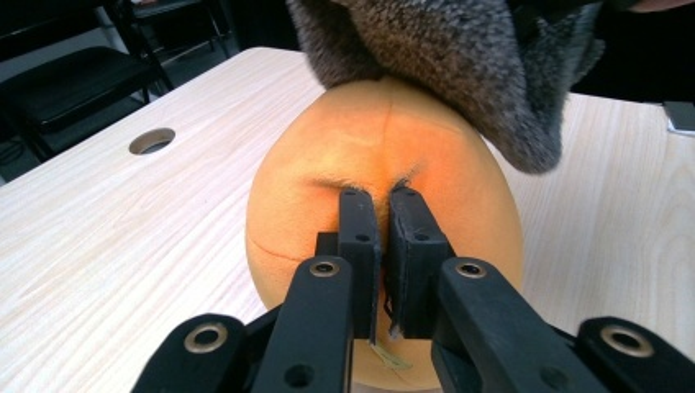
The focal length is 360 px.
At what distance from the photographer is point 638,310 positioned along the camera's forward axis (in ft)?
0.643

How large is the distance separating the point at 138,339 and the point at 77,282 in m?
0.080

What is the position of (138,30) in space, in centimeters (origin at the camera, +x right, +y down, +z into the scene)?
(-77.7, -62.1, 131.8)

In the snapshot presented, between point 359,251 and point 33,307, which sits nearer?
point 359,251

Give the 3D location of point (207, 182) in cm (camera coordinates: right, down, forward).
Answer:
(-12.5, -1.2, 32.0)

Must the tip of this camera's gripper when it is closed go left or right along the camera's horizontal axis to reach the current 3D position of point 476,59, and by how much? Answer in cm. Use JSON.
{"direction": "right", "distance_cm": 3.2}

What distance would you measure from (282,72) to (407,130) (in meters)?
0.407

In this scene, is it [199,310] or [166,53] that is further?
[166,53]

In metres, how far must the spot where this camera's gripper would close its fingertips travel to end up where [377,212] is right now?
0.011

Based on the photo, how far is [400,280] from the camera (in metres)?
0.080

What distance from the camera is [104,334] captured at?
22.0 cm

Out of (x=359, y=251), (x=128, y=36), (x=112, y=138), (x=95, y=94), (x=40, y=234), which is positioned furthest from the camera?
(x=128, y=36)

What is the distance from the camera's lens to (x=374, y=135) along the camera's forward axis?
11.1cm

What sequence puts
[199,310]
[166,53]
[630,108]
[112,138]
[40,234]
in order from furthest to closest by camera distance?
[166,53]
[112,138]
[630,108]
[40,234]
[199,310]

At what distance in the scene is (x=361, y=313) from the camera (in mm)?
81

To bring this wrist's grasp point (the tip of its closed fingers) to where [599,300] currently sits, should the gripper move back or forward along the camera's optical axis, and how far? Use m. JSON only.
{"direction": "forward", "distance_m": 0.090}

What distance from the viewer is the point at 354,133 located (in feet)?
0.369

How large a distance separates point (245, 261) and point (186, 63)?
227.7 cm

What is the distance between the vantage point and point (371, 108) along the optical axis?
0.388 feet

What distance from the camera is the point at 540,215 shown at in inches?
9.94

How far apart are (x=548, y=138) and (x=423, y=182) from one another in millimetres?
62

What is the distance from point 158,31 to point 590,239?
2243mm

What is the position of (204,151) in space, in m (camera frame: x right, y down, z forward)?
(-0.143, -0.045, 0.358)

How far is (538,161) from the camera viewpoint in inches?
5.12

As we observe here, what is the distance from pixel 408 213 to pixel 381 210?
0.047ft

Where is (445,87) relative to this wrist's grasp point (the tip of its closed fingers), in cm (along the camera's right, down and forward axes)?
(2.4, -4.4, 1.1)

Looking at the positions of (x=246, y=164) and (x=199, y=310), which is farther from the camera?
(x=246, y=164)
